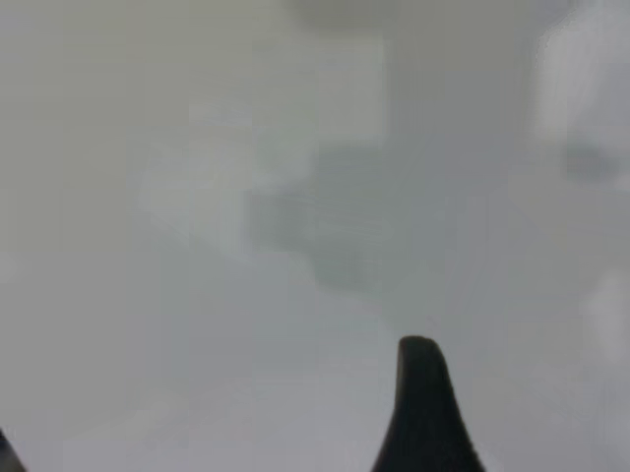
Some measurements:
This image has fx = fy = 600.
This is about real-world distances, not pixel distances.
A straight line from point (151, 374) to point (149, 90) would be 14 centimeters long.
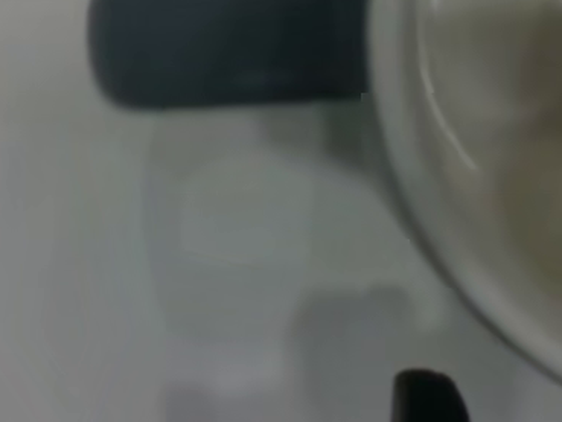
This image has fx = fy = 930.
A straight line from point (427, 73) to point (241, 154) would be 4 centimeters long.
